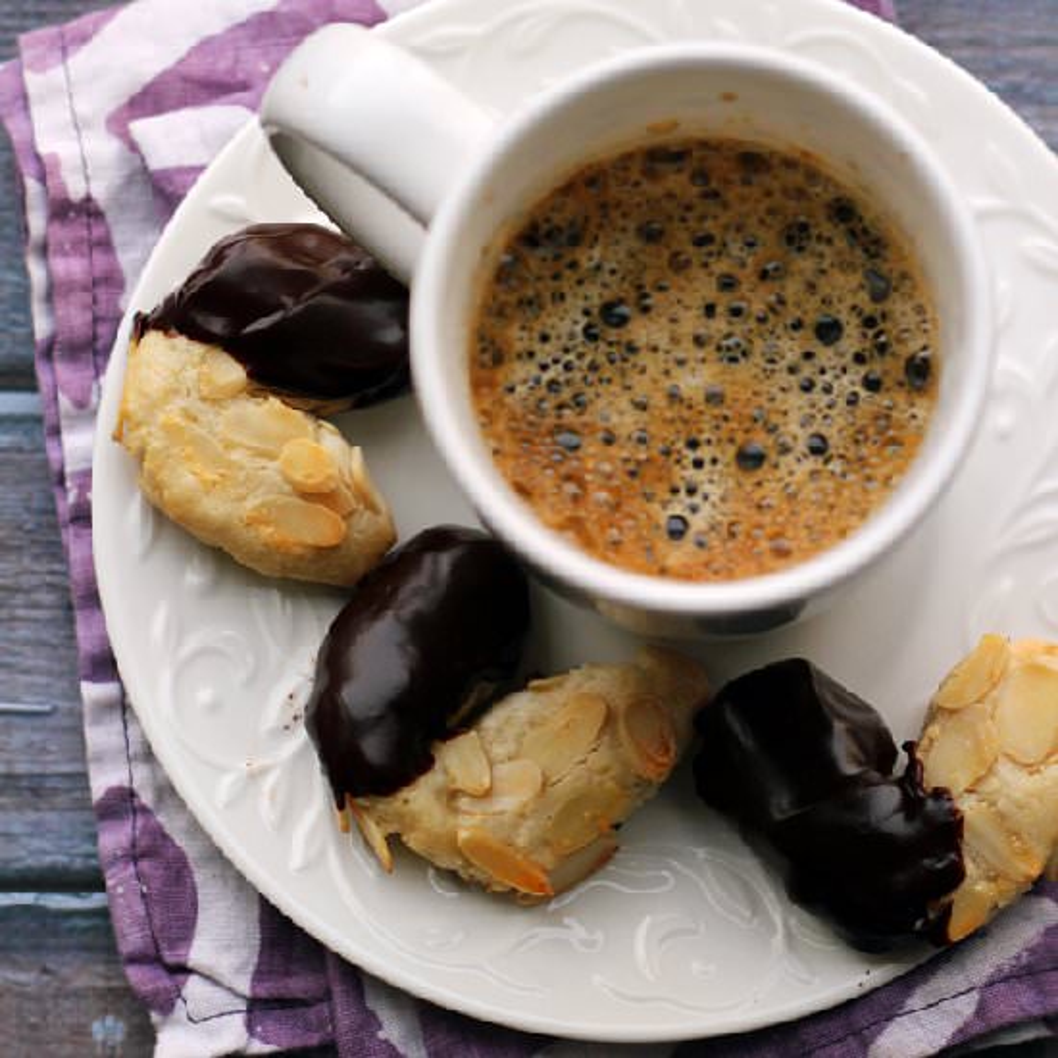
true length of the white coffee cup ... 11.0 centimeters.
distance from the chocolate-glazed almond horn at <830, 803> to the white coffee cup at <528, 158> ... 10.6 centimeters.
the sliced almond at <299, 522> longest dimension ... 1.5 centimeters.
the cup rim at <658, 585> width estimate ... 8.0 centimeters.
the white coffee cup width estimate ... 7.5 centimeters.
gripper opening for the almond cookie at <543, 776> ... 2.9 centimeters.
